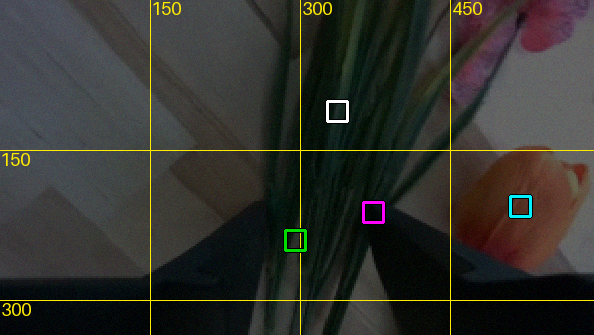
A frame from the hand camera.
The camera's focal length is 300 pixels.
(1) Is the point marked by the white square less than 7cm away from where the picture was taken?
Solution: nope
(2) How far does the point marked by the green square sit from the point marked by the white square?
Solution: Approximately 4.9cm.
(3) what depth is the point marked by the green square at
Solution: Close to 11.2cm.
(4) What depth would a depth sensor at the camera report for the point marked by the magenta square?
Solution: Around 9.9cm.
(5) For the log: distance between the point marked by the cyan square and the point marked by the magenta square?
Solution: 4.7cm or so.
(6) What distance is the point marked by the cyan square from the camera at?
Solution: Somewhere near 9.7cm.
